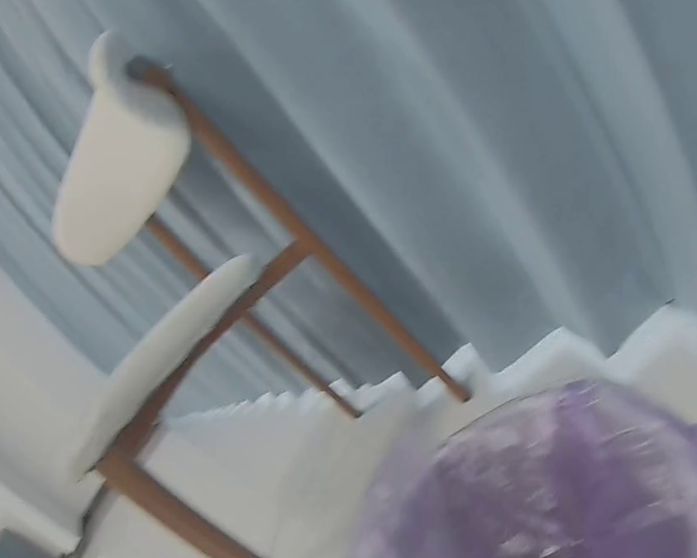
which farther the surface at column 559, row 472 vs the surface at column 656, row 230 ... the surface at column 656, row 230
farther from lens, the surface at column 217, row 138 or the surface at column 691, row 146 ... the surface at column 217, row 138
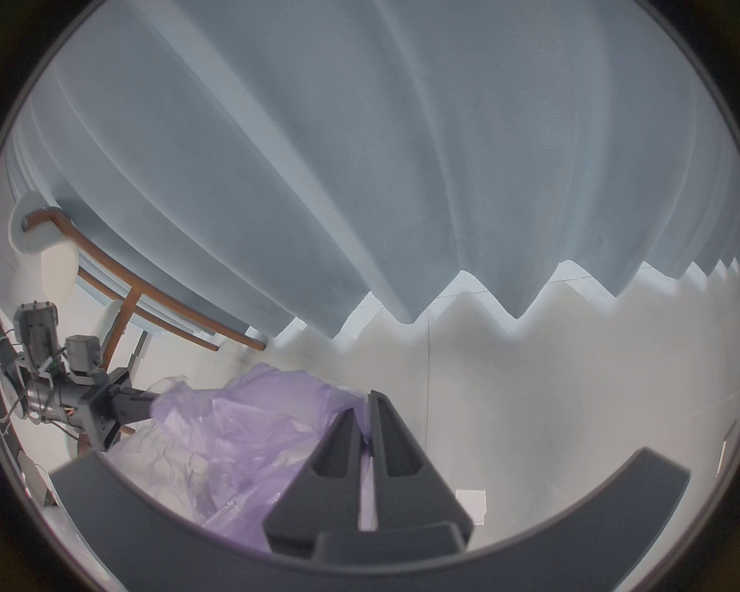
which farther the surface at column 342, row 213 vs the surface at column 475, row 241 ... the surface at column 475, row 241
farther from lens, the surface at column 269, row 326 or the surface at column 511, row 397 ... the surface at column 269, row 326
